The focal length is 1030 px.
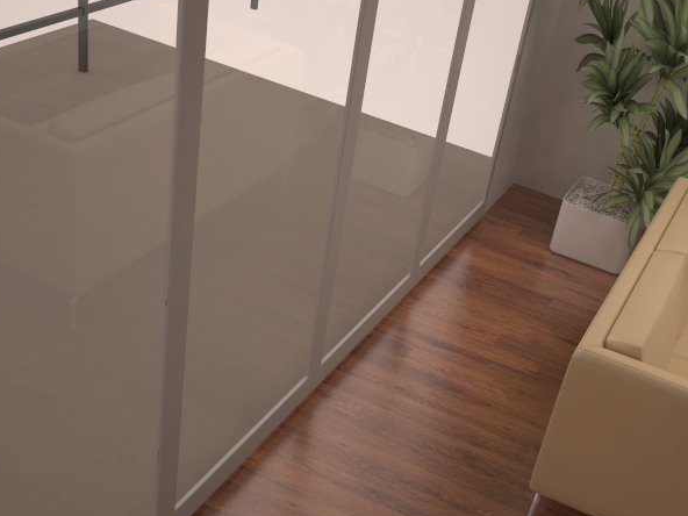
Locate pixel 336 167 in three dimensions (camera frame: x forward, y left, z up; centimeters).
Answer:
(362, 2, 31)

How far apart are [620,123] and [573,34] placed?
0.93m

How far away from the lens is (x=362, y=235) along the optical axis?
4.10 meters

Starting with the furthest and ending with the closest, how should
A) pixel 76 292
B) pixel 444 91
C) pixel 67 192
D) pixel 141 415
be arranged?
1. pixel 444 91
2. pixel 141 415
3. pixel 76 292
4. pixel 67 192

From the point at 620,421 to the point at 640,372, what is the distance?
198 millimetres

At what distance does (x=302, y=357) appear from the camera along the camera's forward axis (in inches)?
156

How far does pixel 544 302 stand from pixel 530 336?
350 mm

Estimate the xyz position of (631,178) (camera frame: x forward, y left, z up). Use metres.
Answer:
(5.42, -1.53, 0.42)

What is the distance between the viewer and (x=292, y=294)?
12.0 feet

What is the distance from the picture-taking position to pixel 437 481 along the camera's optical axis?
12.6ft

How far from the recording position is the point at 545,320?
4975mm

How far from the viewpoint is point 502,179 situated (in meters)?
6.01

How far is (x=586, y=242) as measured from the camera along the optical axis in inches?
216

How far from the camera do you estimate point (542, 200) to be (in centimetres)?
617

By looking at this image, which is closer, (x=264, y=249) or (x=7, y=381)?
(x=7, y=381)

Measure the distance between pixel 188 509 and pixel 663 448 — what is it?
5.26 ft

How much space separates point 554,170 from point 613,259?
0.91 metres

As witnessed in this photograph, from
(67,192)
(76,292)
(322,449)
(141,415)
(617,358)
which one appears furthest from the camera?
(322,449)

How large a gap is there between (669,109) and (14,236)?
400 centimetres

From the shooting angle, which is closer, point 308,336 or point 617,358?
point 617,358

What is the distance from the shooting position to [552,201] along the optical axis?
20.3ft

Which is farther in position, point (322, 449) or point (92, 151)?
point (322, 449)

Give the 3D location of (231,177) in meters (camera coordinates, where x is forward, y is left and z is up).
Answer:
(2.95, 0.31, 0.22)
